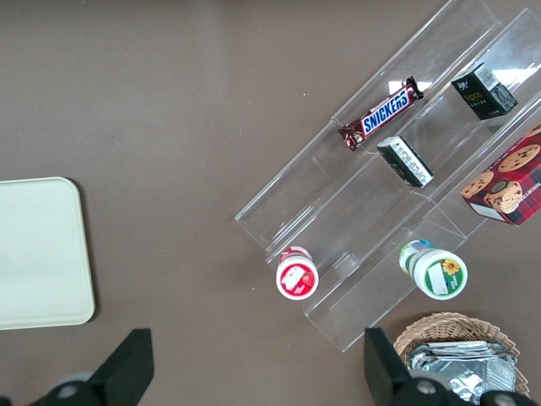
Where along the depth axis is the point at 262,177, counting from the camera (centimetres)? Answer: 62.2 centimetres
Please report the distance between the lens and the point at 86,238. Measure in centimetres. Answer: 64.6 centimetres
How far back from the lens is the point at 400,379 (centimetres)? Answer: 10.4 centimetres
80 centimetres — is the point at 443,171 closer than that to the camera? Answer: yes
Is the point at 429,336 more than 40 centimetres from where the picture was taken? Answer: yes
